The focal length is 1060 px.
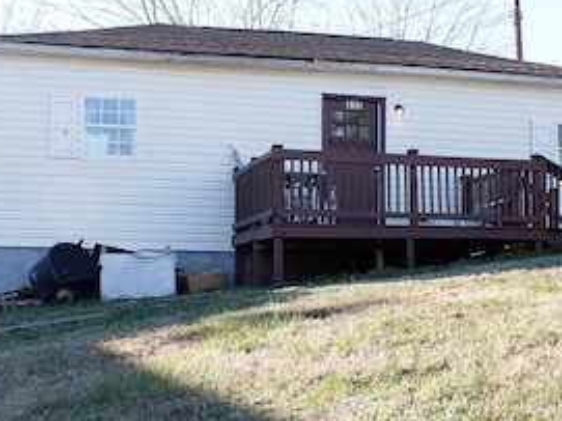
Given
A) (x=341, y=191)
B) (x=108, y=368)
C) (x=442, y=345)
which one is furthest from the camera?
(x=341, y=191)

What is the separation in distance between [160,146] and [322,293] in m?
5.80

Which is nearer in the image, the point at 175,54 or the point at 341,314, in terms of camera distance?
the point at 341,314

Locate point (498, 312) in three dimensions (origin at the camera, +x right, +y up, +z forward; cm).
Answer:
(142, -66, 691)

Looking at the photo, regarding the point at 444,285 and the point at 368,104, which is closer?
the point at 444,285

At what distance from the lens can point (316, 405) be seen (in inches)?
207

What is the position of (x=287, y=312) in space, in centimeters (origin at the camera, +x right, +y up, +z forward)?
(5, -80, 831)

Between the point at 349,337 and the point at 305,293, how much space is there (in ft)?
11.1

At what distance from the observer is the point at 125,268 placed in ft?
44.1

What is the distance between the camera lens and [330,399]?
5328 mm

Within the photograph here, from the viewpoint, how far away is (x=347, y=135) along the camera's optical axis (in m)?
15.7

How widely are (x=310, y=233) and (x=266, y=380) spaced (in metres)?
7.14

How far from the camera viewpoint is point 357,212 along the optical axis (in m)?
13.3

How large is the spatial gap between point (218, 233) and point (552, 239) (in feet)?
15.0

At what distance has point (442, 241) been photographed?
14526mm

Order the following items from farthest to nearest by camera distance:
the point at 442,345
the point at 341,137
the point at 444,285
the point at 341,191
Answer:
the point at 341,137, the point at 341,191, the point at 444,285, the point at 442,345

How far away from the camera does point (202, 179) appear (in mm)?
15037

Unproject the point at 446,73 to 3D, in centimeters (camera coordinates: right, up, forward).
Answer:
(246, 202, 1582)

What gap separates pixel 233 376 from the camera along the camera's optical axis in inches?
243

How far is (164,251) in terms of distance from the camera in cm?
1431

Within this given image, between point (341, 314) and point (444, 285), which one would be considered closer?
point (341, 314)

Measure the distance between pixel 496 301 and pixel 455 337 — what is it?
129 cm

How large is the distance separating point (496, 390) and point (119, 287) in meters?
8.91
